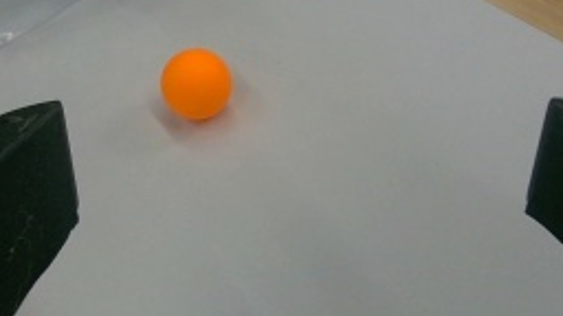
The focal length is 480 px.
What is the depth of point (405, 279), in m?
0.219
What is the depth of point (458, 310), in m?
0.210
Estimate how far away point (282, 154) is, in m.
0.266
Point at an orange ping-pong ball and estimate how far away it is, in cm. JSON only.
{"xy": [194, 73], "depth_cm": 25.8}
